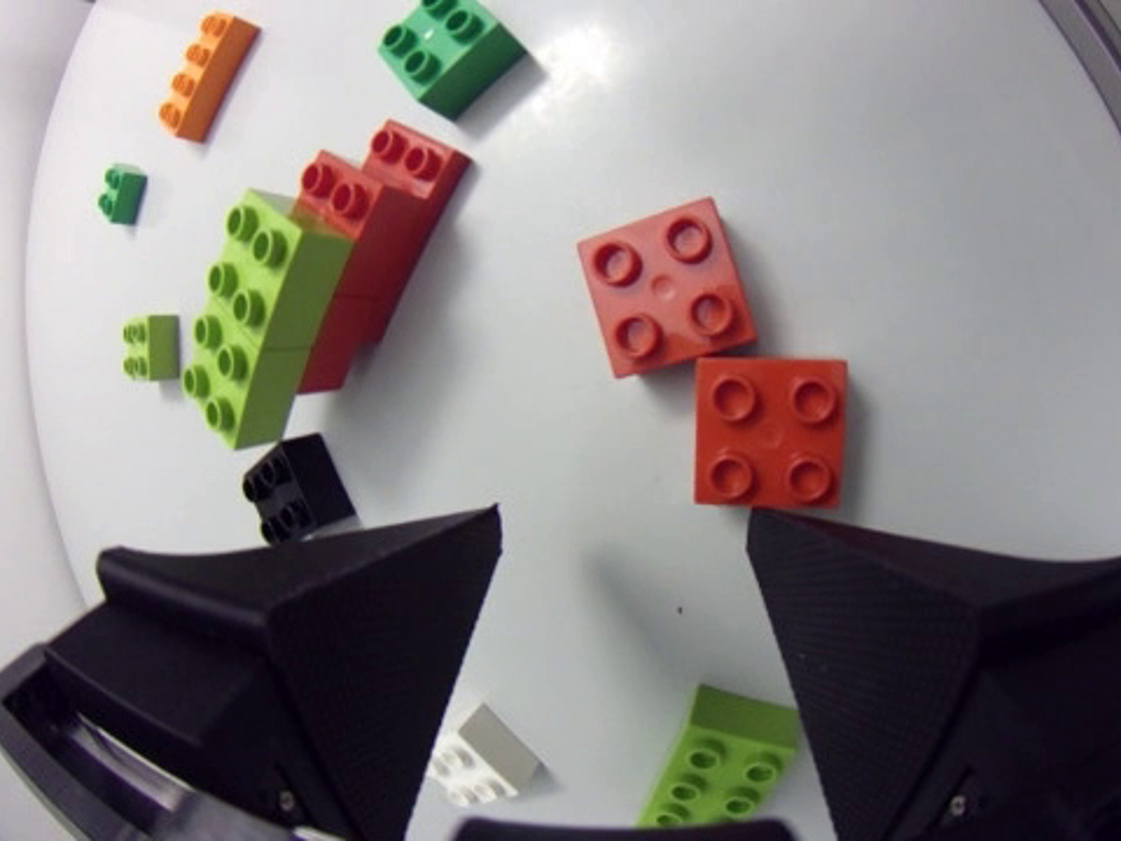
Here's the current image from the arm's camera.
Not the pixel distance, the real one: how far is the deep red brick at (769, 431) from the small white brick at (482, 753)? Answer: 5 inches
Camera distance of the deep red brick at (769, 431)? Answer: 4 inches
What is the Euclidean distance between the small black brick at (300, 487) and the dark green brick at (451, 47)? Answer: 5 inches
